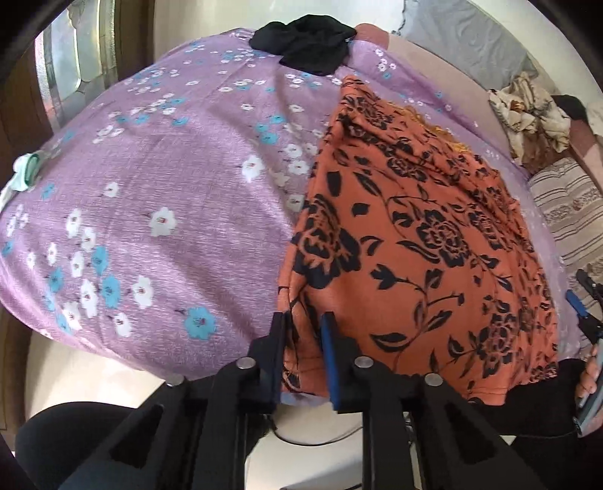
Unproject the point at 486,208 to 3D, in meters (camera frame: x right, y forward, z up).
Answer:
(0.299, 0.277, 0.083)

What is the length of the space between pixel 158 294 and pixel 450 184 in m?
0.361

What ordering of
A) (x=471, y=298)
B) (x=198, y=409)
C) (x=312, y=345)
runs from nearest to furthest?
(x=198, y=409), (x=312, y=345), (x=471, y=298)

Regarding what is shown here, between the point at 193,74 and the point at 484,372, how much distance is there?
0.635 m

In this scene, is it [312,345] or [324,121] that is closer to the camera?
[312,345]

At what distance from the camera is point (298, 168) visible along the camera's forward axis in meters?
0.201

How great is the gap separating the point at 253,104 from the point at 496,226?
1.298 ft

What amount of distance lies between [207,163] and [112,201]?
0.305ft

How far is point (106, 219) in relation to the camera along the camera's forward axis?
0.137m

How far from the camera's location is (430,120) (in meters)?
0.469

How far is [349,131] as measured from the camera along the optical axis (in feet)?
0.817

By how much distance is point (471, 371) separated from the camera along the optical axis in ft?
0.492

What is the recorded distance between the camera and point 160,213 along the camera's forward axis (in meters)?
0.149

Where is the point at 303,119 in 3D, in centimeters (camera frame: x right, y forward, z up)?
(0.4, 26.7, 18.7)

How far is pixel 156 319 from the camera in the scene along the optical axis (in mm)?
126

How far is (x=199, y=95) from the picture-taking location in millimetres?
260

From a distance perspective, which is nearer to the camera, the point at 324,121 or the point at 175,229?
the point at 175,229

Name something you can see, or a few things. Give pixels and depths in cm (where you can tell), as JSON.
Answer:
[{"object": "purple flowered bedsheet", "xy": [169, 181], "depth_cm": 16.4}, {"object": "crumpled black cloth", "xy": [305, 41]}]
